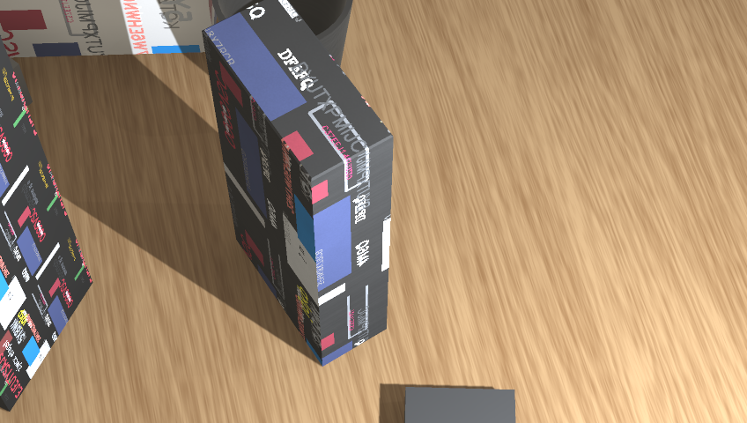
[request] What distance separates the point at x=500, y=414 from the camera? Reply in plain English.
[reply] Approximately 26.3 in.
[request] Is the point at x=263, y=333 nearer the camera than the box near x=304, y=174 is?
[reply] no
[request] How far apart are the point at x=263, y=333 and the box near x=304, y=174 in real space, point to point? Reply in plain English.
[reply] They're about 7.2 in apart.
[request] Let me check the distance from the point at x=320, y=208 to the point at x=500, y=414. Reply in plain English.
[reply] That's roughly 6.5 in.
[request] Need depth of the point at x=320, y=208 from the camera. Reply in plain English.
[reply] The point at x=320, y=208 sits about 22.2 in away.
